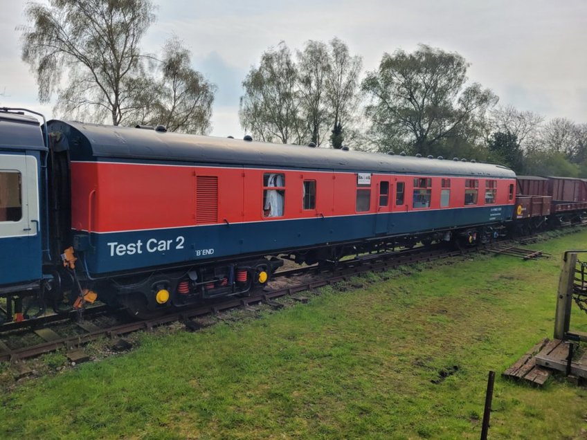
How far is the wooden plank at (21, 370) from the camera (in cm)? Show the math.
Endpoints: (13, 377), (32, 370)
Real size: about 28.7 cm
Size in the image = sqrt((32 - 13)^2 + (377 - 370)^2) = 20 px
Focal length: about 430 px
Distance = focal length * real size / size in the image = 430 * 28.7 / 20 = 617.0 cm
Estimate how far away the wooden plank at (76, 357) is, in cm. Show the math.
Endpoints: (67, 359), (89, 355)
Real size: about 33.9 cm
Size in the image = sqrt((89 - 67)^2 + (359 - 355)^2) = 22 px
Distance = focal length * real size / size in the image = 430 * 33.9 / 22 = 662.6 cm
